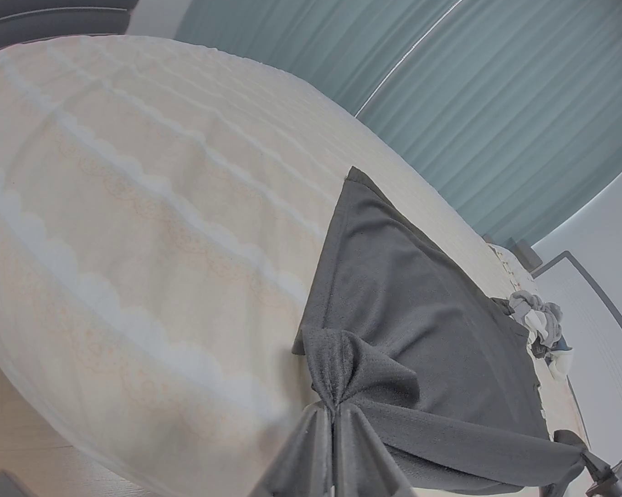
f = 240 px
<question>Would you say pixel (348, 167) is behind pixel (435, 228), depth-wise, from the camera's view?</question>
<answer>no</answer>
<question>What depth would a depth sensor at the camera report for pixel (396, 149) (cm)?</question>
<answer>156.5 centimeters</answer>
<question>Tell me the distance from the camera to pixel (304, 291). [cm]</question>
<answer>15.9 centimeters</answer>
